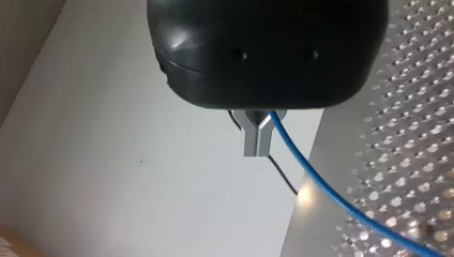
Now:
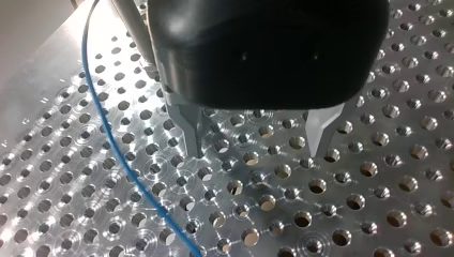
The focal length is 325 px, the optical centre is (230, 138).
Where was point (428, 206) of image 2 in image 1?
out of view
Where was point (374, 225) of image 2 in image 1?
out of view
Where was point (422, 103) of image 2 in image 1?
out of view
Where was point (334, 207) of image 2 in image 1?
out of view
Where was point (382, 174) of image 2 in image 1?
out of view
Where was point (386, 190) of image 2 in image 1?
out of view
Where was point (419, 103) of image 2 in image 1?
out of view
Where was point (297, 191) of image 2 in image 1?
out of view
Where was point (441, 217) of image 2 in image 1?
out of view
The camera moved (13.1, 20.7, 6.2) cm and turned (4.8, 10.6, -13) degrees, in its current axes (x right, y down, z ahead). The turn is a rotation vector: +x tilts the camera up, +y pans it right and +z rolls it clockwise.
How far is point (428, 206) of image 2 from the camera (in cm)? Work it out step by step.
Same point in image 1: out of view, so can't triangulate
Estimated depth: about 16.1 cm
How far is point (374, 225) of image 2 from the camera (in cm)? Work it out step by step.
Same point in image 1: out of view, so can't triangulate
Estimated depth: about 16.1 cm
